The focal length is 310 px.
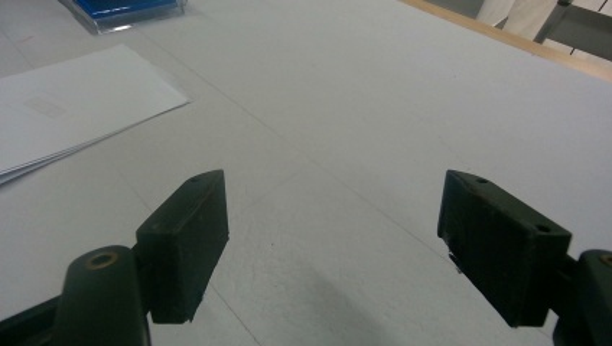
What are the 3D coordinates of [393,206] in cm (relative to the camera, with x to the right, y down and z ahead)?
(5.1, 2.0, 18.1)

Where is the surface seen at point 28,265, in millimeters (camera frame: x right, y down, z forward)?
(-125, 42, 140)

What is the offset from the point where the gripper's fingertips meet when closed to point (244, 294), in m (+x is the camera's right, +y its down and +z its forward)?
(-0.036, 0.048, 0.028)

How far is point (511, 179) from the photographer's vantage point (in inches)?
8.10

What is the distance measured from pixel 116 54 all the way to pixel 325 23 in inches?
8.21

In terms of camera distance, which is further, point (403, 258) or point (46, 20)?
point (46, 20)

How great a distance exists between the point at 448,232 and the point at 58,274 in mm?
162

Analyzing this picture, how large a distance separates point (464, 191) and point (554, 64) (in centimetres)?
34.3

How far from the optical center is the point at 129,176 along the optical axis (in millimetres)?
179

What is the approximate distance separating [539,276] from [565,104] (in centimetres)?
28.7

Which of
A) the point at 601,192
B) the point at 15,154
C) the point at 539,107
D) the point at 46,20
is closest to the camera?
the point at 15,154

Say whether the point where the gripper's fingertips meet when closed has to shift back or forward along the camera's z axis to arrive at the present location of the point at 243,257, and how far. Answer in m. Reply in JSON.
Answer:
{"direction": "forward", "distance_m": 0.040}

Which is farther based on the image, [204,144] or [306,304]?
[204,144]

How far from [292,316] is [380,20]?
1.117ft

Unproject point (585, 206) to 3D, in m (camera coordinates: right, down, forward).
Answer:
(0.176, 0.022, 0.196)

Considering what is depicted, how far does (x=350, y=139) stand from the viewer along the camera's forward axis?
0.22 meters

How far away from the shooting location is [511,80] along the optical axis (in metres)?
0.29

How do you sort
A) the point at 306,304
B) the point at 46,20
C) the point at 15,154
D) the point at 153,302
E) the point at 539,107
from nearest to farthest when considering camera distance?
the point at 153,302, the point at 306,304, the point at 15,154, the point at 539,107, the point at 46,20

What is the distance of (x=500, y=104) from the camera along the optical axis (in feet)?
0.87

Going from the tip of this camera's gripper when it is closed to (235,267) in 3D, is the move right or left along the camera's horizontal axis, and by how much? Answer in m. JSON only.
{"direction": "left", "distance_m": 0.042}

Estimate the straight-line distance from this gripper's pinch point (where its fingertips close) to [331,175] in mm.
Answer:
81

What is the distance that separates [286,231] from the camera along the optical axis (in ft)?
0.54

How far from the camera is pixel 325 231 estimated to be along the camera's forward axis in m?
0.17

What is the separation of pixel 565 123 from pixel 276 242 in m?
0.26

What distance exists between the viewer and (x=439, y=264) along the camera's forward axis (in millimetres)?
159

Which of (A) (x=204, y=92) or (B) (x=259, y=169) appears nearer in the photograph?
(B) (x=259, y=169)

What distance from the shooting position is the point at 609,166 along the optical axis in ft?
0.73
